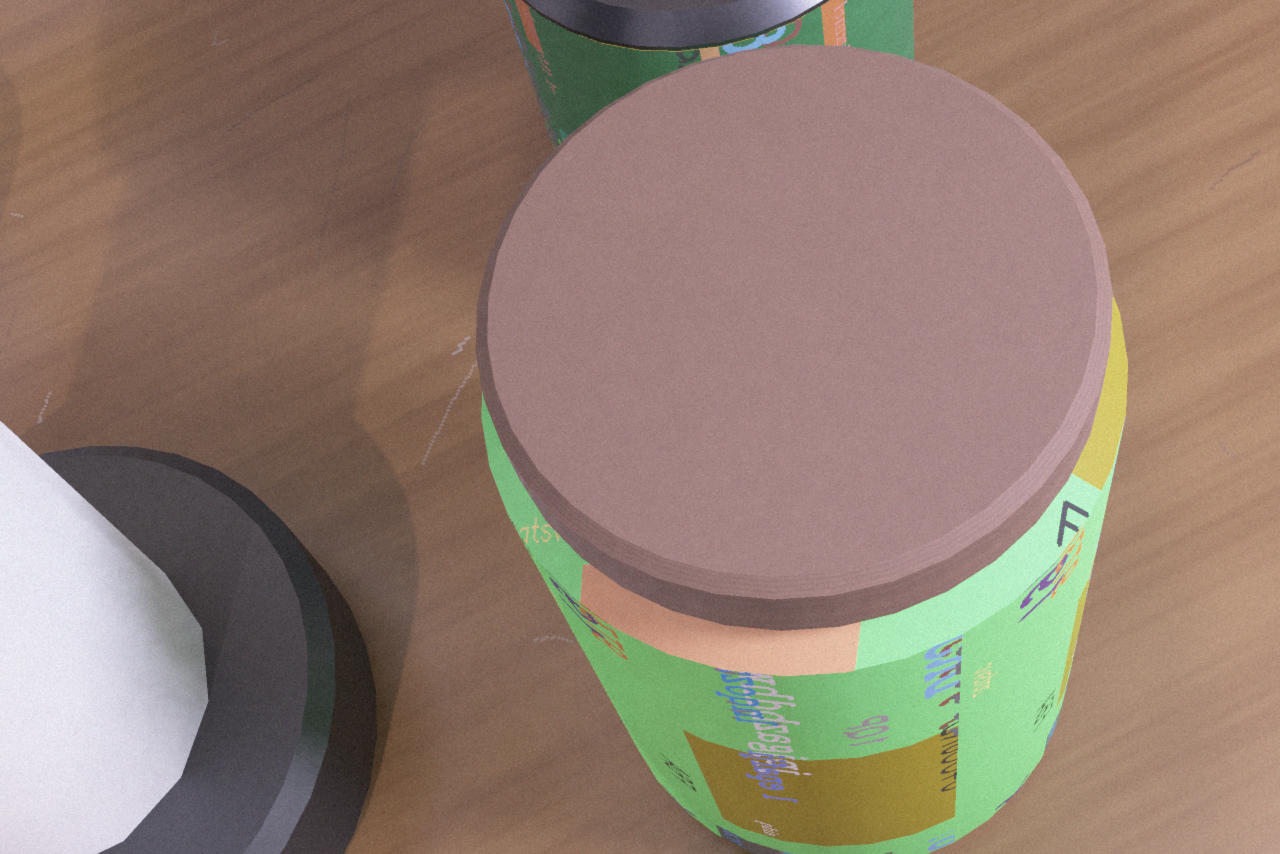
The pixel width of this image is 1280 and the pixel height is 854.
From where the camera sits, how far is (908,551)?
0.201m

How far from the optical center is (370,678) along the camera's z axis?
0.348 m

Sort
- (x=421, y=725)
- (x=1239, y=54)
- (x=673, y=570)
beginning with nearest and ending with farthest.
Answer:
(x=673, y=570)
(x=421, y=725)
(x=1239, y=54)

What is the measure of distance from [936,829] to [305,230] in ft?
0.665

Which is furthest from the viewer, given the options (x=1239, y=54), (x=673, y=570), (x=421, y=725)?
(x=1239, y=54)

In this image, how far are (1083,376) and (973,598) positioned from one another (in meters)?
0.031

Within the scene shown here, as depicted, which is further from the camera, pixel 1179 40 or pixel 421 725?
pixel 1179 40

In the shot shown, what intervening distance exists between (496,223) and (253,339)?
0.201 ft

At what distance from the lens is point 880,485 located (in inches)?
8.08

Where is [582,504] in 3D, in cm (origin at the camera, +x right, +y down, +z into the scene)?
(-0.7, 0.9, 21.0)

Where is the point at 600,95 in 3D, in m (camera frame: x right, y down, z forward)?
(-0.007, -0.057, 0.300)

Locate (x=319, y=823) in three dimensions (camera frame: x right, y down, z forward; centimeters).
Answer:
(-5.9, 7.3, 32.1)

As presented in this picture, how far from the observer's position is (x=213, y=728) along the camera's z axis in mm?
318

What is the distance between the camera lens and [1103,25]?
39.9 cm

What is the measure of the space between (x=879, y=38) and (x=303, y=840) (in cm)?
17.6

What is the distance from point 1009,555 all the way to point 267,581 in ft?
0.535

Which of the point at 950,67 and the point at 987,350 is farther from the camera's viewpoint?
the point at 950,67

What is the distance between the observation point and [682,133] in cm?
23.2

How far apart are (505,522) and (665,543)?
0.164 meters

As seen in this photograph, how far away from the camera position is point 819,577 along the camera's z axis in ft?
0.662

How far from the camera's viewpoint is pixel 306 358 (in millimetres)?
392

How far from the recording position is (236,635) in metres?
0.326

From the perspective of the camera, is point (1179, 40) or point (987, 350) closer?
point (987, 350)
